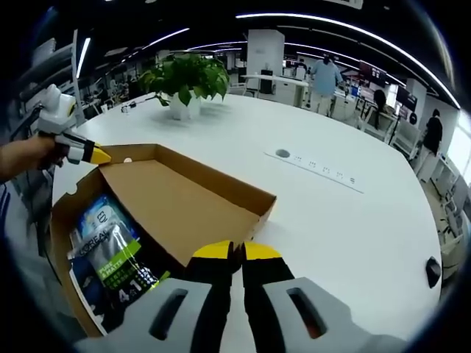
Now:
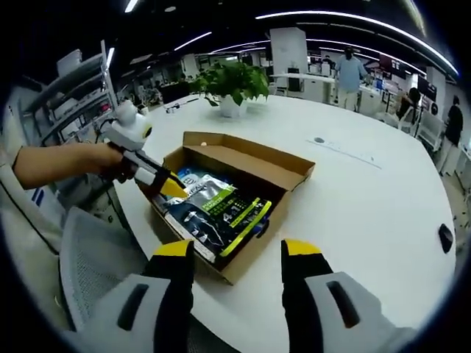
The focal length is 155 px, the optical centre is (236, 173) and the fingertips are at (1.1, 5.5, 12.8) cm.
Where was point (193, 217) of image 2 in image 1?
[90, 284]
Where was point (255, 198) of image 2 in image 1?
[163, 271]
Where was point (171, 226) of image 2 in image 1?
[74, 287]
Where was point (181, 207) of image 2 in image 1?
[81, 264]
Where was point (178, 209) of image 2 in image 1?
[78, 267]
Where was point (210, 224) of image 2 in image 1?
[105, 301]
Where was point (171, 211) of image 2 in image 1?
[74, 266]
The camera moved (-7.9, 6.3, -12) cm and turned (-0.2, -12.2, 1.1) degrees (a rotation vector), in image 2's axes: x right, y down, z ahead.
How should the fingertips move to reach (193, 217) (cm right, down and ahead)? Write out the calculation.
In image 1: (90, 284)
Lens distortion: too large to triangulate
Estimated depth ≈ 23.5 cm
Right of the camera ≈ -6.8 cm
Down from the camera ≈ 7.0 cm
Offset = (right, down, depth) - fingertips = (-6.8, 7.0, 23.5) - (1.1, 5.5, 12.8) = (-7.9, 1.5, 10.7) cm
Between the fingers? no
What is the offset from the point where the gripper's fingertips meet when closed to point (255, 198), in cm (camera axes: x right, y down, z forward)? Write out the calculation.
In image 1: (163, 271)
Lens distortion: too large to triangulate
Estimated depth ≈ 26.0 cm
Right of the camera = (x - centre x) · depth / focal length = (255 - 236) · 26.0 / 155 = 3.2 cm
Down from the camera = (y - centre y) · depth / focal length = (198 - 173) · 26.0 / 155 = 4.2 cm
Offset = (right, down, depth) - fingertips = (3.2, 4.2, 26.0) - (1.1, 5.5, 12.8) = (2.1, -1.3, 13.2) cm
Between the fingers? no
